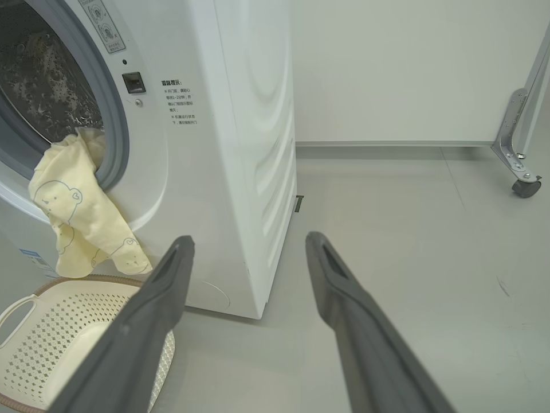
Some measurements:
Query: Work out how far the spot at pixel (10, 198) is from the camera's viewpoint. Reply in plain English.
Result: In camera coordinates, the spot at pixel (10, 198) has a depth of 47.8cm.
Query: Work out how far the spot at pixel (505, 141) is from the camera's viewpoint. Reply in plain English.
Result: In camera coordinates, the spot at pixel (505, 141) has a depth of 86.9cm.
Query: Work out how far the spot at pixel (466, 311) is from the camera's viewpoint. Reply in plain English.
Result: In camera coordinates, the spot at pixel (466, 311) has a depth of 55.7cm.
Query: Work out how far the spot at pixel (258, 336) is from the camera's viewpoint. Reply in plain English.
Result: In camera coordinates, the spot at pixel (258, 336) has a depth of 54.5cm.
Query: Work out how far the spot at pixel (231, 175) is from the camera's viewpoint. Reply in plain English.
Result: In camera coordinates, the spot at pixel (231, 175) has a depth of 34.2cm.
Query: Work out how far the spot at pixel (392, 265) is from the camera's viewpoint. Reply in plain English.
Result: In camera coordinates, the spot at pixel (392, 265) has a depth of 65.2cm.
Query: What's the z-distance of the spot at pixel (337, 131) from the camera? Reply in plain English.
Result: The distance from the camera to the spot at pixel (337, 131) comes out to 93.7cm.
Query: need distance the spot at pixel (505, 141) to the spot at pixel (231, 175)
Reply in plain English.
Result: A straight line from the spot at pixel (505, 141) to the spot at pixel (231, 175) would be 90.7cm long.
